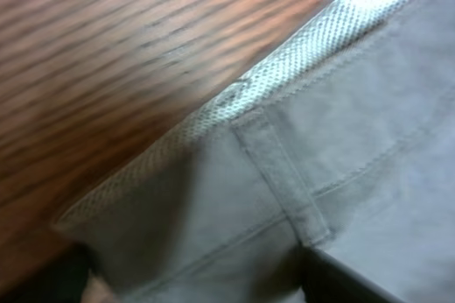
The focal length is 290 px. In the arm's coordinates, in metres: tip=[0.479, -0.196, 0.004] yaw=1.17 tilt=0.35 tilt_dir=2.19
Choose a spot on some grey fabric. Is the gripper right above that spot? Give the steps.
Grey fabric: at (333, 174)
Spot straight below the gripper: (194, 259)
Offset right in the image ≈ 0.044 m
Offset up in the image ≈ 0.029 m
Image right, in the arm's axes = (cos(yaw), sin(yaw)) = (cos(1.17), sin(1.17)) = (0.390, 0.921)
Image up, in the arm's axes = (-sin(yaw), cos(yaw)) = (-0.921, 0.390)
Move = offset right * image right + offset up * image up = 0.044 * (0.390, 0.921) + 0.029 * (-0.921, 0.390) = (-0.010, 0.052) m
Target = tip + move = (0.479, -0.196) + (-0.010, 0.052) = (0.469, -0.144) m
Length of the move = sqrt((-0.010)^2 + 0.052^2) = 0.053 m
Lined up (within 0.02 m)? 0.053 >= 0.02, so no
